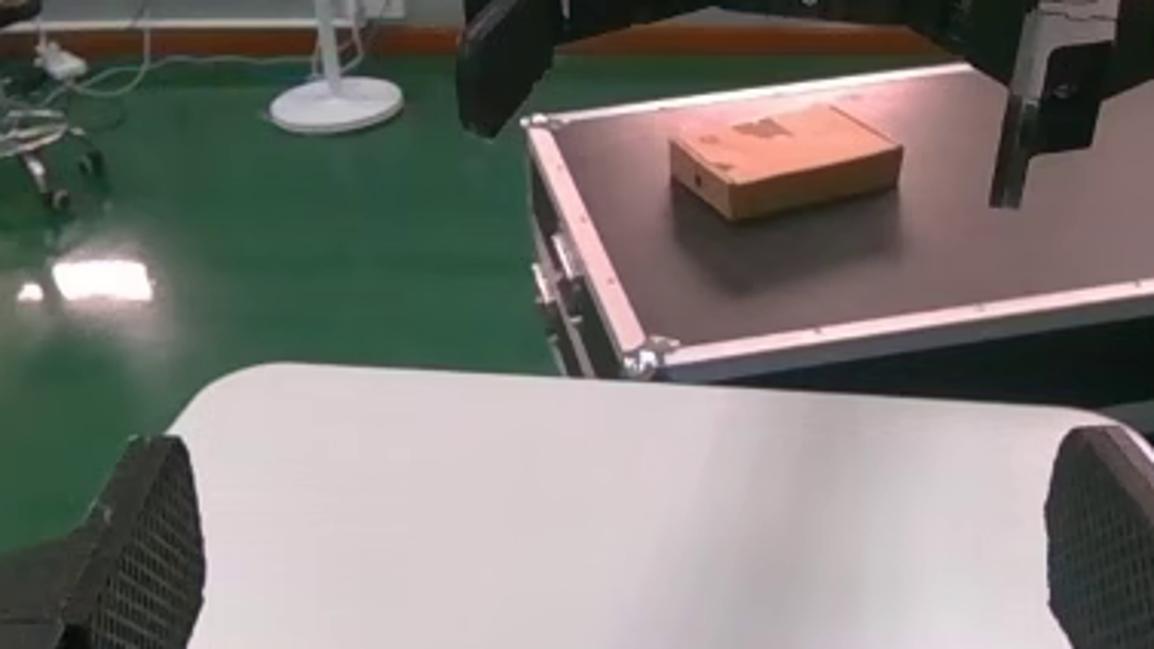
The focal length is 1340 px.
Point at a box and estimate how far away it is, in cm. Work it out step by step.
Position in the image: (788, 160)
Edges: (680, 186), (886, 139)
Apparent span = √((886 − 680)² + (186 − 139)²) = 211 px
Physical span ≈ 26.7 cm
Depth = focal length × physical span / apparent span = 1340 × 26.7 / 211 = 169.6 cm
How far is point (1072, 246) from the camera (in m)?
1.511
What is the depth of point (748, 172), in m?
1.602
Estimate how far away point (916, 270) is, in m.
1.466
